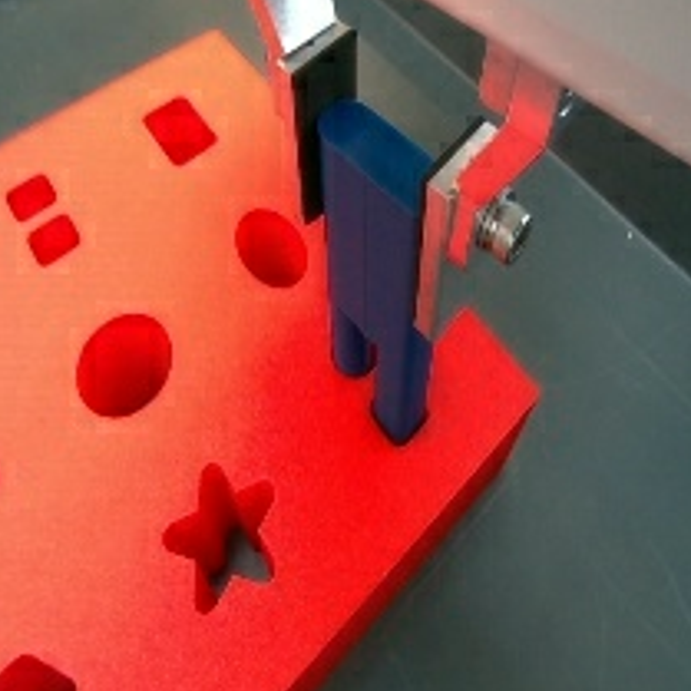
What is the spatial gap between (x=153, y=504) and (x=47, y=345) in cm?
6.9

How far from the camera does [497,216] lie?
102 mm

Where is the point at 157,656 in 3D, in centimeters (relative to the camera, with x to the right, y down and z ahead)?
(-5.7, 7.0, 15.4)

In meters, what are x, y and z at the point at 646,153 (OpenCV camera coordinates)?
(0.164, -0.078, 0.278)

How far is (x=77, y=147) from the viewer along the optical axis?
0.245 m

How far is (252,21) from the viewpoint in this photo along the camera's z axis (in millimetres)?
373

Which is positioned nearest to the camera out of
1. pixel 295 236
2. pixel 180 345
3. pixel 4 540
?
pixel 4 540

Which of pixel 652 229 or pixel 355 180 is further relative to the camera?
pixel 652 229

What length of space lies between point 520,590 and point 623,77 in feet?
0.597

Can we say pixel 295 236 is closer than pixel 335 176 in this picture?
No

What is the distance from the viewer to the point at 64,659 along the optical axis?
153 millimetres

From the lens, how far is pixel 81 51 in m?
0.356

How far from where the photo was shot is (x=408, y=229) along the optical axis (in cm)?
12.2

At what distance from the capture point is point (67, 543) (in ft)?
0.548

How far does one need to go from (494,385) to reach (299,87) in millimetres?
113

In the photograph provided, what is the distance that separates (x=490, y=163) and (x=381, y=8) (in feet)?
1.071

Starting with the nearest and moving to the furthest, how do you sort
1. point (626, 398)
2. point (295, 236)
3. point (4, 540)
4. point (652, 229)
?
1. point (4, 540)
2. point (295, 236)
3. point (626, 398)
4. point (652, 229)

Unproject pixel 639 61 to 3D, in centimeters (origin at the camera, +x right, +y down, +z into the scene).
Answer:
(3.6, -2.6, 6.2)

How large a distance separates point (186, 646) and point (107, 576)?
0.104ft

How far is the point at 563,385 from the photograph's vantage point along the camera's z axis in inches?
9.90

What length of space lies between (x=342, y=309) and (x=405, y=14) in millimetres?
274

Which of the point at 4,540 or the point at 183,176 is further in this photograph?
the point at 183,176

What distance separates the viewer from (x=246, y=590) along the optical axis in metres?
0.162
